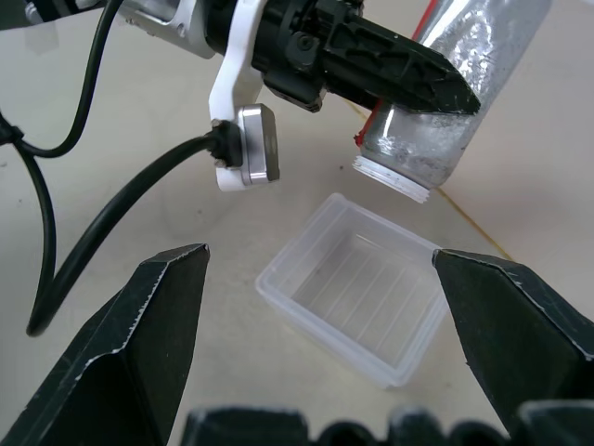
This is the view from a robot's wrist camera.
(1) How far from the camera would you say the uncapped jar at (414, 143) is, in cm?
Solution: 17.3 centimeters.
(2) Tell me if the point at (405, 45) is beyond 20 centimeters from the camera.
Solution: No.
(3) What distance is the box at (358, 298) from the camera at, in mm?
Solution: 274 millimeters.
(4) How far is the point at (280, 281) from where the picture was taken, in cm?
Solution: 27.8 centimeters.
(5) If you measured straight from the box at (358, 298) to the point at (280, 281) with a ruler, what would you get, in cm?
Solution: 6.0 centimeters.
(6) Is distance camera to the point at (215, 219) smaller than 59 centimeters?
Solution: Yes.
